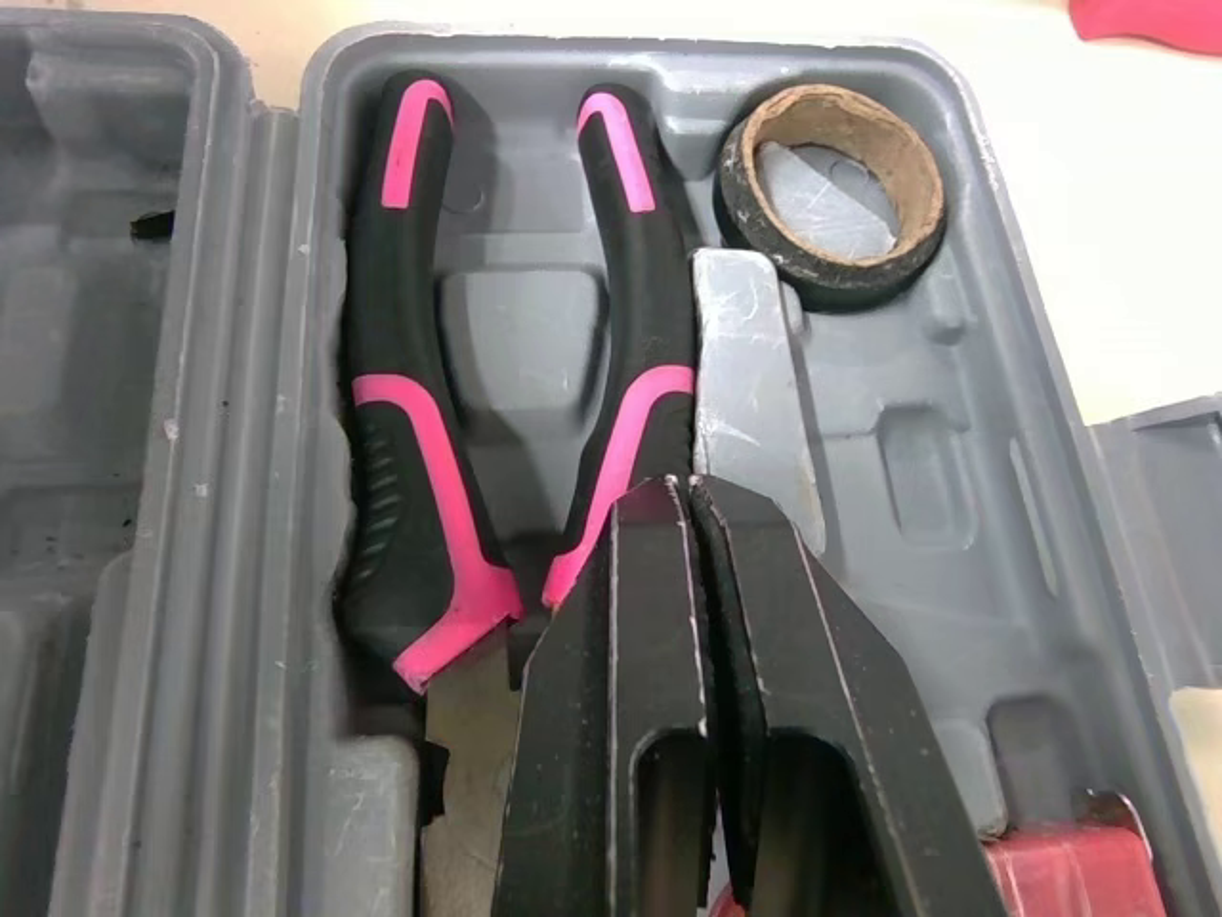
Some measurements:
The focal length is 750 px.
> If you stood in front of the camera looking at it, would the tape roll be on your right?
no
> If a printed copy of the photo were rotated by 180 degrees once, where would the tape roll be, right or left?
left
